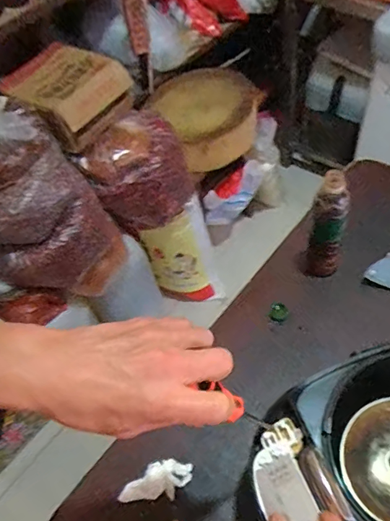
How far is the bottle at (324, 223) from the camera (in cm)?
75.3
